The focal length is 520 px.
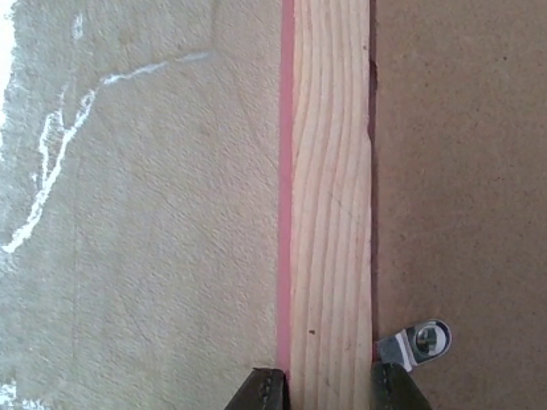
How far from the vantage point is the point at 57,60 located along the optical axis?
0.108 metres

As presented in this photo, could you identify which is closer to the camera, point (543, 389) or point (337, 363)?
point (337, 363)

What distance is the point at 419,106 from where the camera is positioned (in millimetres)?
116

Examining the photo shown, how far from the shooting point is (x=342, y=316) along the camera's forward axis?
90 mm

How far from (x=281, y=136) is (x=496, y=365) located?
2.71 inches

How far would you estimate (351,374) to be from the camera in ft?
0.288

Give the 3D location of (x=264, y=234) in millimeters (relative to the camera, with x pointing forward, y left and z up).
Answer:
(108, 2, -6)

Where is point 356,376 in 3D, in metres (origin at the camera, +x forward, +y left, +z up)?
(0.088, -0.014, -0.030)

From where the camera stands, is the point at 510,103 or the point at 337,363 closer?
the point at 337,363

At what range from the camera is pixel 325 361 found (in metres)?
0.088

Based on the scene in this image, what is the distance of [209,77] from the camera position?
4.38 inches

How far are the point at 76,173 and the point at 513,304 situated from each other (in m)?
0.097

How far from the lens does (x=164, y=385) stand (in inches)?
4.04

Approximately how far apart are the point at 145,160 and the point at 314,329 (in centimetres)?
4.8

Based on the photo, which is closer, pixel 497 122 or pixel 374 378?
pixel 374 378

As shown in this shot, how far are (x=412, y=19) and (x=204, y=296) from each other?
0.078 metres

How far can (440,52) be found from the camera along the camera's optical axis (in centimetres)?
11.8

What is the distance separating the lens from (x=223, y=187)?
0.109m

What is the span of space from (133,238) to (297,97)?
0.043m

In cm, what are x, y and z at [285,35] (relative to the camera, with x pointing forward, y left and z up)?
(9.9, -0.2, 3.2)
